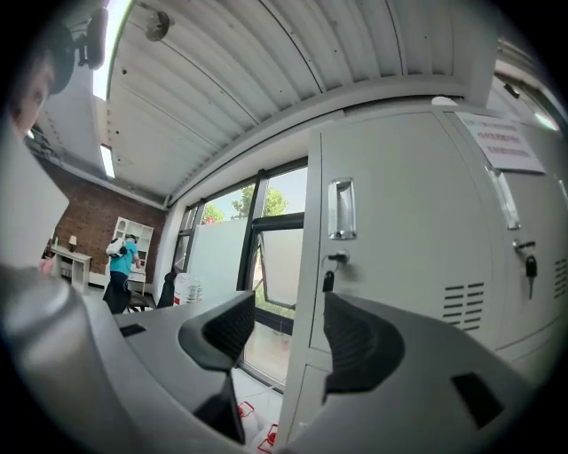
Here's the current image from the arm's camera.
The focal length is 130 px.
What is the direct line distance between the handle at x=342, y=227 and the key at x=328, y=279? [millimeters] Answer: 78 millimeters.
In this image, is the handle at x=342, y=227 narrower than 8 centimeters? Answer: Yep.
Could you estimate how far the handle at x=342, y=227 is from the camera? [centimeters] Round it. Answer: 19 centimeters.
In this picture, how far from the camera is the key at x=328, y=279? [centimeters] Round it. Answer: 17 centimeters.
